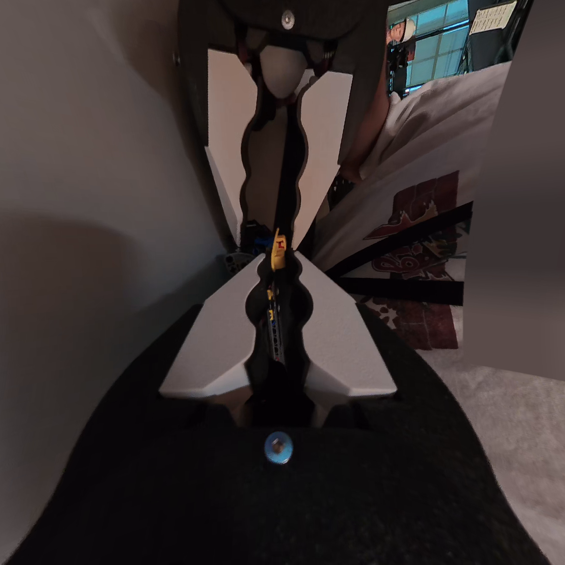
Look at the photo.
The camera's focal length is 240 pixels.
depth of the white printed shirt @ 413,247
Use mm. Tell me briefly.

192 mm, roughly.

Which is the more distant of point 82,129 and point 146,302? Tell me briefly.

That would be point 146,302.

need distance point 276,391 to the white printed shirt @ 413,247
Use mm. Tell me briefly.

That's roughly 154 mm.

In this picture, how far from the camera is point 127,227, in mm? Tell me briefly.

118 mm from the camera.

